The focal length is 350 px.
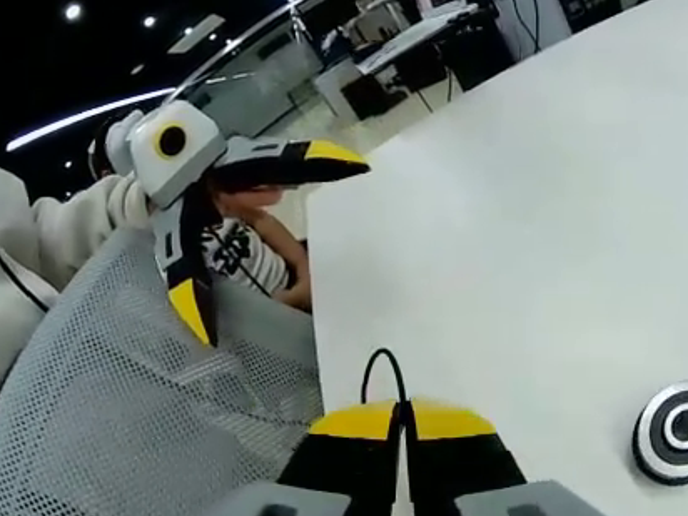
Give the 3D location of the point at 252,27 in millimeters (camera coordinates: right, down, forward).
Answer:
(-1549, -3519, 4540)

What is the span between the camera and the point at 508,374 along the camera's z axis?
0.163m

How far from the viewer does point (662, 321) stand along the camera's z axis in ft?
0.390

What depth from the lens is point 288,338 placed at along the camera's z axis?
0.297 meters

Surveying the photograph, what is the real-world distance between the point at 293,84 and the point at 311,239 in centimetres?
527.2

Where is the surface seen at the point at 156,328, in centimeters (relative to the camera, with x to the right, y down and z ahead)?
(-13.7, 5.2, 22.7)

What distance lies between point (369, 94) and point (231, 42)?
2914 mm

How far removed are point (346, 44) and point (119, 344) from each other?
3.888 metres

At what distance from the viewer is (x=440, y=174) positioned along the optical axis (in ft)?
1.163

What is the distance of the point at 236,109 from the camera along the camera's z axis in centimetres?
504.9

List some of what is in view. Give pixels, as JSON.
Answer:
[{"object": "wheel", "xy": [680, 433]}, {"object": "ring", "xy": [379, 371]}]

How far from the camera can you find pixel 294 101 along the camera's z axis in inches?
194.56

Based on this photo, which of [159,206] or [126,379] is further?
[159,206]

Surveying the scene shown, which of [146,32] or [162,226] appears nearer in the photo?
[162,226]

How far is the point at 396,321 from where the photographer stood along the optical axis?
24.4 centimetres

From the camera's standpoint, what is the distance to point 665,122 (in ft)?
0.625

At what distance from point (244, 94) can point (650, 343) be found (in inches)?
226.16

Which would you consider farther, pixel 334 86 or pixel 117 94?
pixel 117 94
